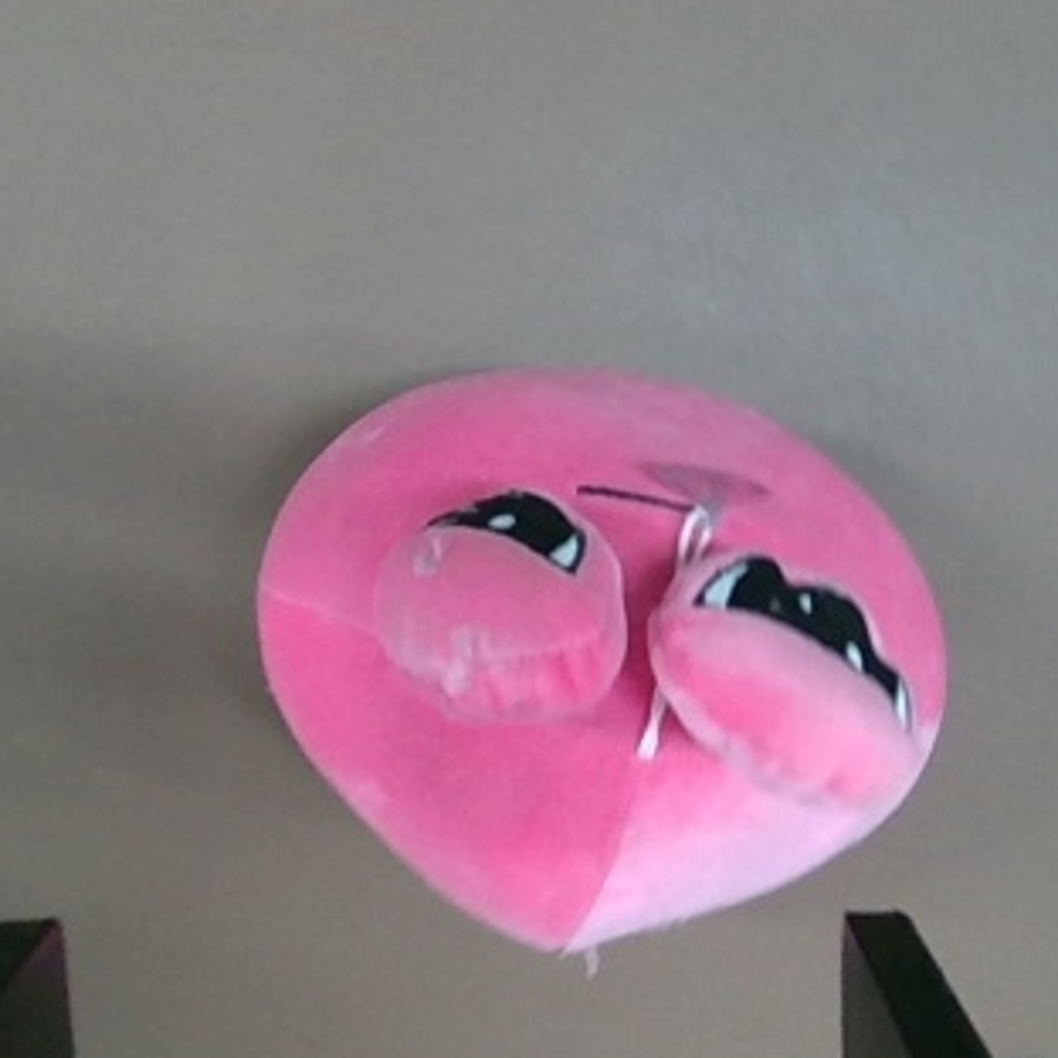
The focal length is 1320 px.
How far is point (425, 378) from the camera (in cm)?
42.7
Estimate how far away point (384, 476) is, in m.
0.32
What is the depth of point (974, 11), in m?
0.41
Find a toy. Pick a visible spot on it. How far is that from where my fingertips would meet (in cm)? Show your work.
Where the fingertips would meet: pixel (457, 941), depth ~ 16.4 cm
Toy: pixel (588, 666), depth ~ 24.5 cm
Ahead = object depth - fingertip depth = 24.5 - 16.4 = 8.1 cm
Right of the fingertips ~ 1.9 cm
Down from the fingertips ~ -2.2 cm
Distance = sqrt(ahead**2 + right**2 + down**2) = sqrt(8.1**2 + 1.9**2 + (-2.2)**2) = 8.6 cm
